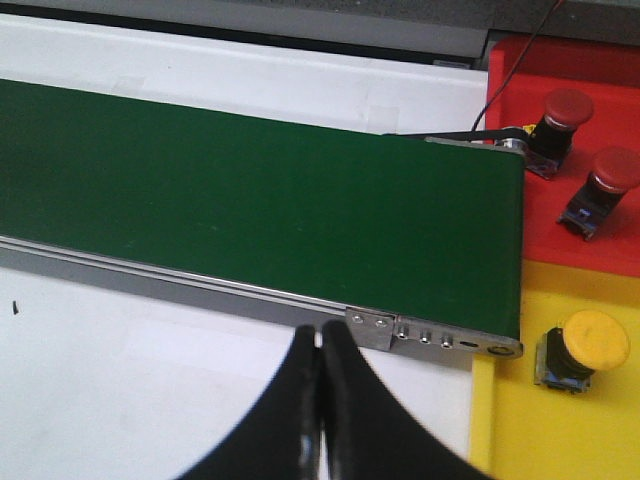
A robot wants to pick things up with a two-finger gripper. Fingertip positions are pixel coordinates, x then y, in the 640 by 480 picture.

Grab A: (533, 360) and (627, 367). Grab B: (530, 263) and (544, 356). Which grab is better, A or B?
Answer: A

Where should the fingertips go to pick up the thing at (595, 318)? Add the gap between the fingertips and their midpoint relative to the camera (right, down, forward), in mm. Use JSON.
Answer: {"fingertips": [[543, 315], [615, 392]], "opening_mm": 60, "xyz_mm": [170, 81, 324]}

